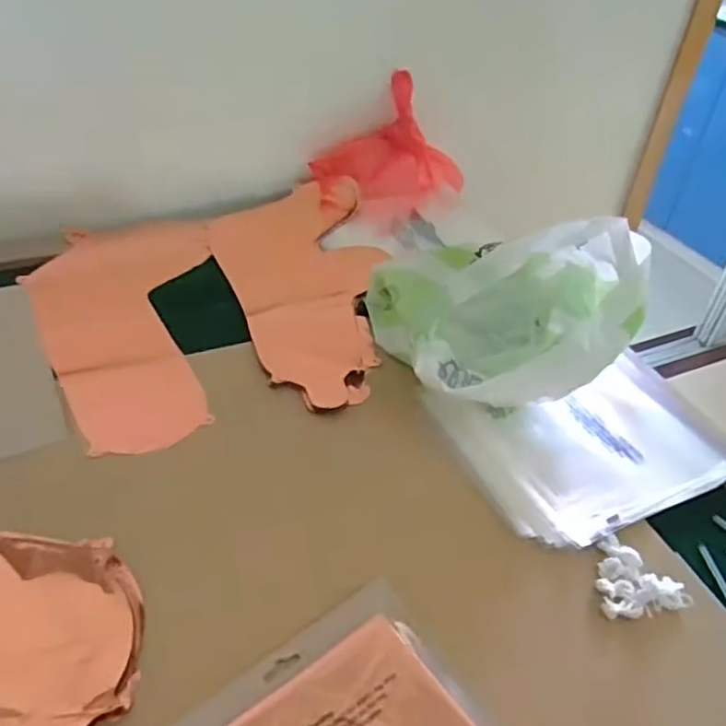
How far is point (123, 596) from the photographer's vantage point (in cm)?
49.0

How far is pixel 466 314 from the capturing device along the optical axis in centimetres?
83.3

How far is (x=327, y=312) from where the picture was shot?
77.7cm

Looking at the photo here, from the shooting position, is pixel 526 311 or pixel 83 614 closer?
pixel 83 614

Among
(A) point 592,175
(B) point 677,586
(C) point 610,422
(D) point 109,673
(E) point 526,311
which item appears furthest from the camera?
(A) point 592,175

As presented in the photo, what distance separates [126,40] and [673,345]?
1.787 metres

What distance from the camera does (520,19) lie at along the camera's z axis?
132.8 centimetres

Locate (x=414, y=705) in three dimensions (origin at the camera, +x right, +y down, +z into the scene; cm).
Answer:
(3.4, 22.8, 44.4)

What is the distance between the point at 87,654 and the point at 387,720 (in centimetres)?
20.8

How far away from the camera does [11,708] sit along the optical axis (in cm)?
42.7

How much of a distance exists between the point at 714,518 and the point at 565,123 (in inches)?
40.15

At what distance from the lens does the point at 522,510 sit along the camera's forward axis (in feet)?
1.922

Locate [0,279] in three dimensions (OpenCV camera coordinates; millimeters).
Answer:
(-423, -97, 776)

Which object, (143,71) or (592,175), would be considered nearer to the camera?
(143,71)

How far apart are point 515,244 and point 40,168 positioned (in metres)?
0.593

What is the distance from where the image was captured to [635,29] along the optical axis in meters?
1.237

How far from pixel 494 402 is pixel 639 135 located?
93.7 cm

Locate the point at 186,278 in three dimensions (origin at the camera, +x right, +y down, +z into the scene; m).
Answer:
(-0.223, -0.106, 0.840)

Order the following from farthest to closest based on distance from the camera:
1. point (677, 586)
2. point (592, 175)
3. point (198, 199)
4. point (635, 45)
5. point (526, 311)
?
1. point (592, 175)
2. point (635, 45)
3. point (198, 199)
4. point (526, 311)
5. point (677, 586)

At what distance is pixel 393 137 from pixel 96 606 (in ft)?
2.544

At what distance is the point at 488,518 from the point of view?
22.53 inches

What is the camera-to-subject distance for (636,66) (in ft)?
4.160

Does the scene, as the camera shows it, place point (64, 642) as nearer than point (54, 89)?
Yes
